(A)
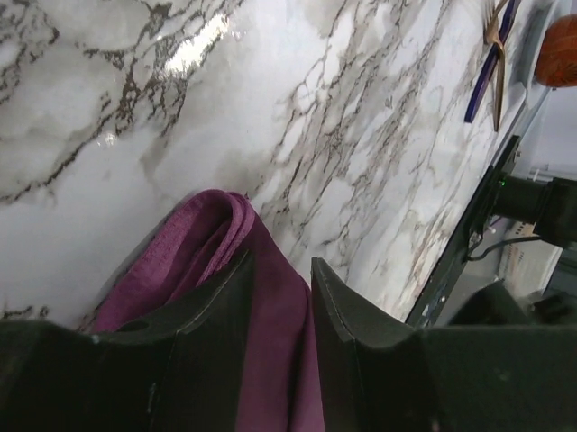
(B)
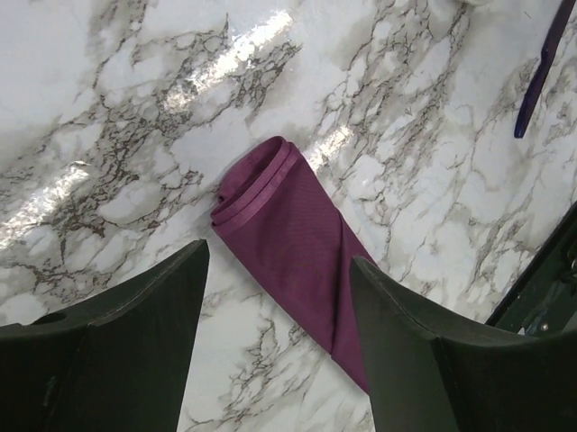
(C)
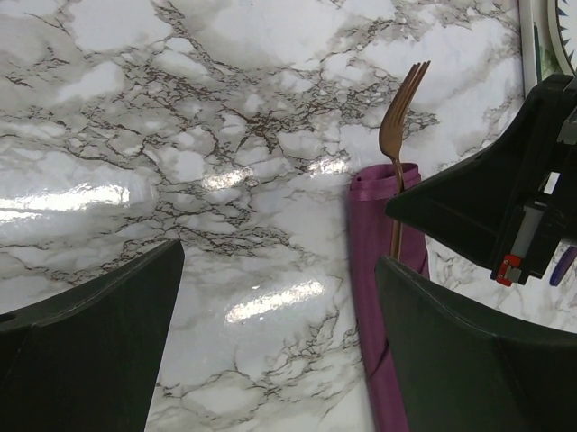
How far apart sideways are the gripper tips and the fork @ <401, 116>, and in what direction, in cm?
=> 7.8cm to the right to line up with the fork @ <401, 116>.
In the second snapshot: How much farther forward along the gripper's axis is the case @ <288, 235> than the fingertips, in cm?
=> About 7.9cm along the axis.
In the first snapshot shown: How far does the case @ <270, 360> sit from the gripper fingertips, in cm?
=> About 6.4cm straight-line.
